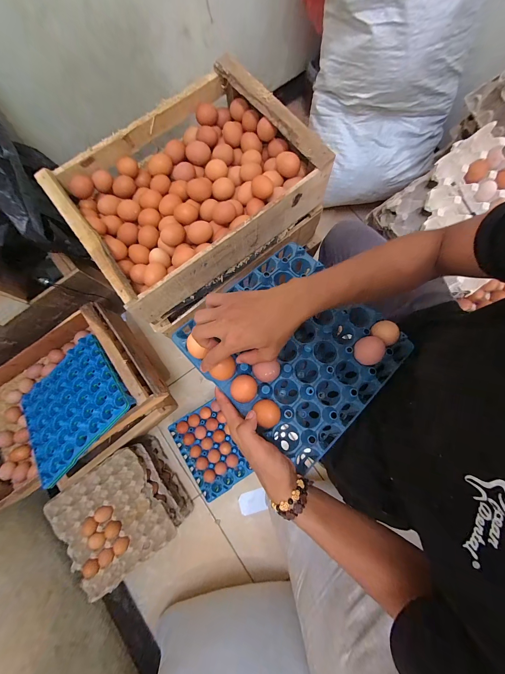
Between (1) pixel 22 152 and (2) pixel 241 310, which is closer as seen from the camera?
(2) pixel 241 310

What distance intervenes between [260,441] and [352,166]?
1006mm

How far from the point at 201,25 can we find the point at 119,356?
1.09 meters

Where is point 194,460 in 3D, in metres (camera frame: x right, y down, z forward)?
(-0.204, 0.434, 0.879)

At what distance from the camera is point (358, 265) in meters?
0.32

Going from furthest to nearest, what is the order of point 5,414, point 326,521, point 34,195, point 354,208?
point 354,208 → point 5,414 → point 34,195 → point 326,521

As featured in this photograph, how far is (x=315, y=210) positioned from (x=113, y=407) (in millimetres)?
703

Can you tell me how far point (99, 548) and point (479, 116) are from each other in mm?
1531

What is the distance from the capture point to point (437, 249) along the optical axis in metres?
0.31

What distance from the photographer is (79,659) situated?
0.64 m

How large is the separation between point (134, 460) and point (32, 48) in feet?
3.73

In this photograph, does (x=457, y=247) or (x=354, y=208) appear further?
(x=354, y=208)

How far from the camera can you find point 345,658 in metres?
0.47

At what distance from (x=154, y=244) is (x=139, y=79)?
0.71 meters

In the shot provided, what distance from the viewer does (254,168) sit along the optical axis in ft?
1.80

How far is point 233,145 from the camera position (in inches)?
23.26

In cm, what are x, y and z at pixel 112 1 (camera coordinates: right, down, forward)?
(-36.2, -87.0, 64.9)

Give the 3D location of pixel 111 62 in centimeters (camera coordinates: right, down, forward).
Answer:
(-41.4, -80.6, 73.6)

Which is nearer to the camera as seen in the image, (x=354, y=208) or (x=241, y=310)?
(x=241, y=310)

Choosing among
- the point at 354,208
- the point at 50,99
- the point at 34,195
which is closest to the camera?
the point at 34,195

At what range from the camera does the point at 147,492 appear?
77.0 centimetres

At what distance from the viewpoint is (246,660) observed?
0.62 metres

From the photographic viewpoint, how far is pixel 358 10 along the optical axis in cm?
62.6
